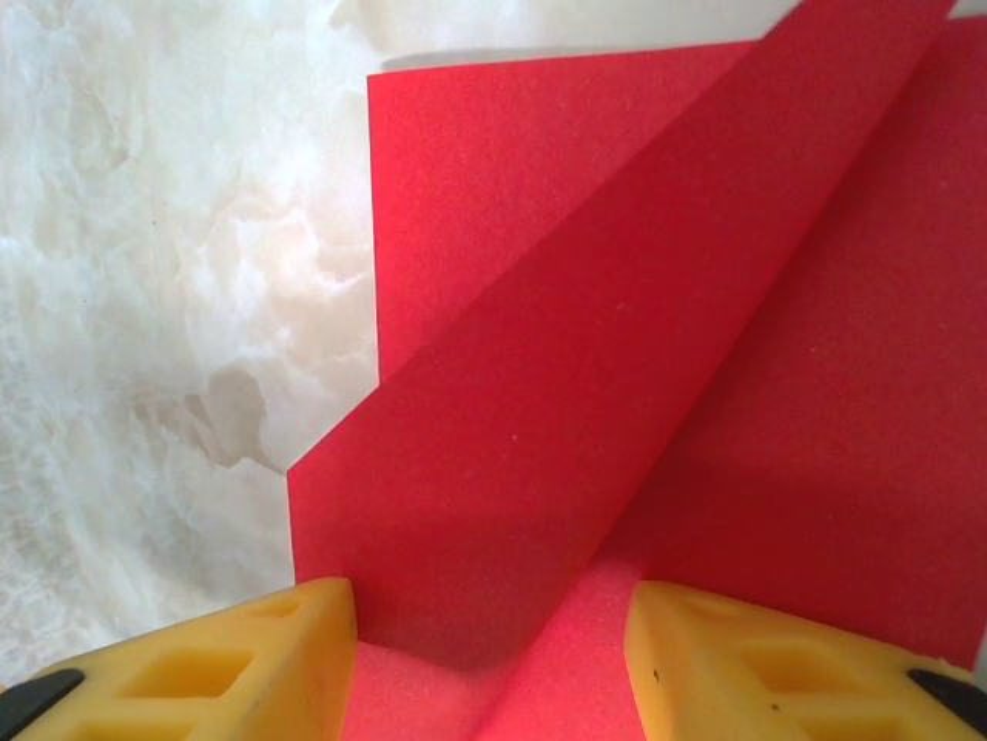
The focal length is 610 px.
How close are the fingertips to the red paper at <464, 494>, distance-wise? 0.7 inches, roughly.
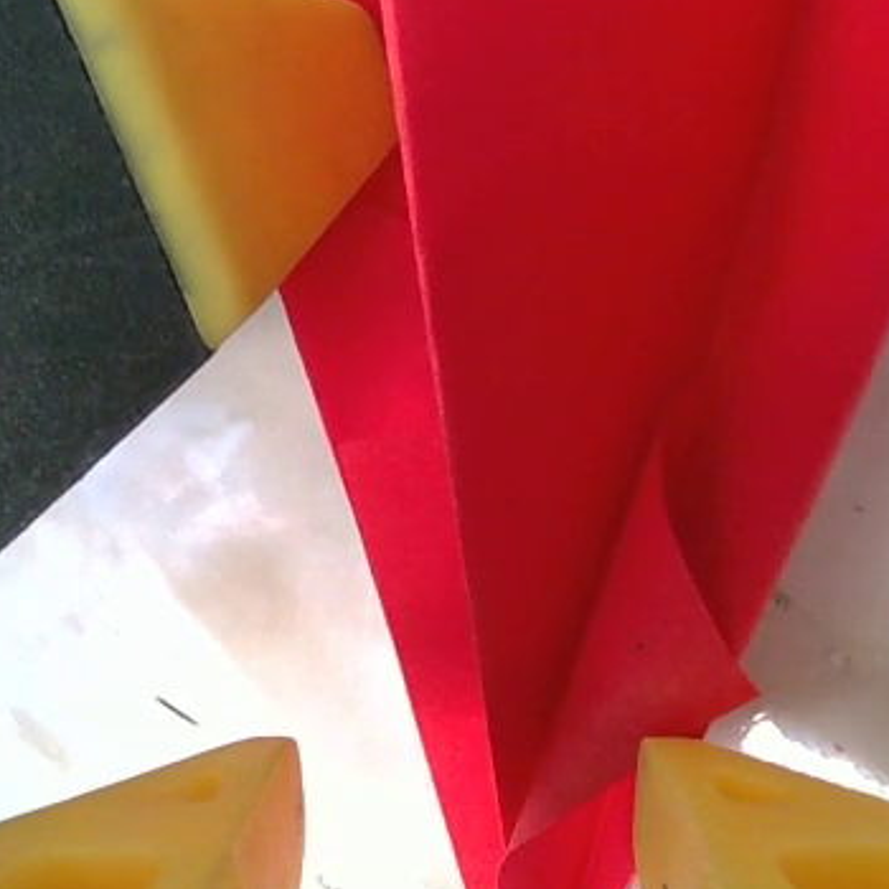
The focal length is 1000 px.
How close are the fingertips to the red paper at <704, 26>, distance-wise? 2.9 inches, roughly.
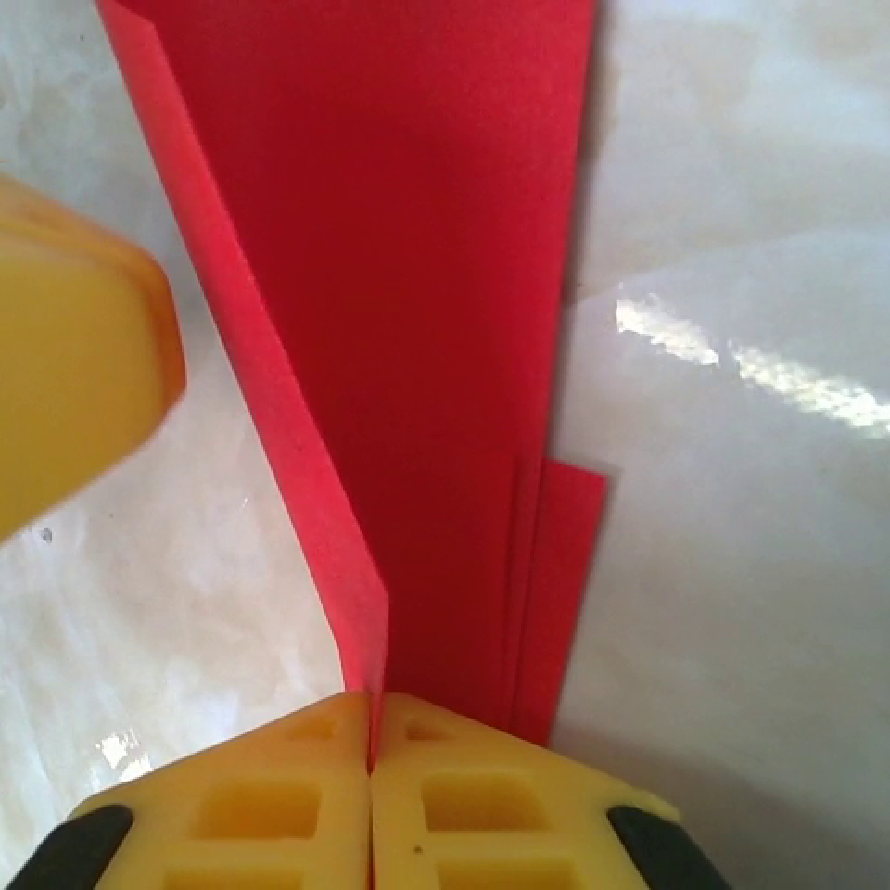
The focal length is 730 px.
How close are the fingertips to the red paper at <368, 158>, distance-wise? 2.8 inches, roughly.
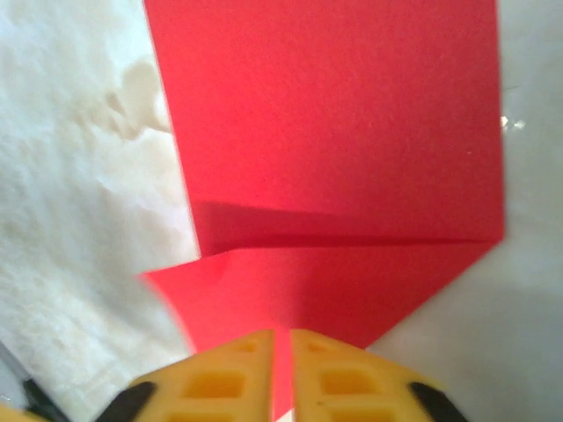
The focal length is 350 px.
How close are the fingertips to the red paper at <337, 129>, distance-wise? 2.3 inches, roughly.
